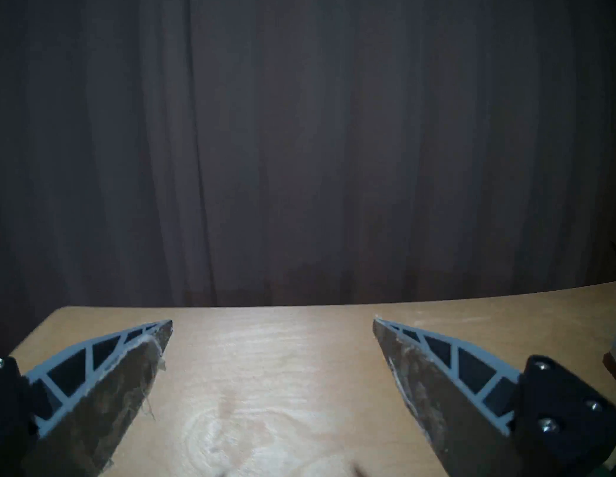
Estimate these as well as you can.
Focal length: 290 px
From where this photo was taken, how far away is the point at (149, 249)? around 876 mm
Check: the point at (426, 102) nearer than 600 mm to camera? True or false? false
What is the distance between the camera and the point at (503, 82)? around 782 mm
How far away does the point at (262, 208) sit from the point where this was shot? around 865 mm
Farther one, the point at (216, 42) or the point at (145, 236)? the point at (145, 236)
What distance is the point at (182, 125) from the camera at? around 764 mm
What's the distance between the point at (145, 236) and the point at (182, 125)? around 367 mm
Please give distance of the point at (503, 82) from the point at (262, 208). around 811 mm
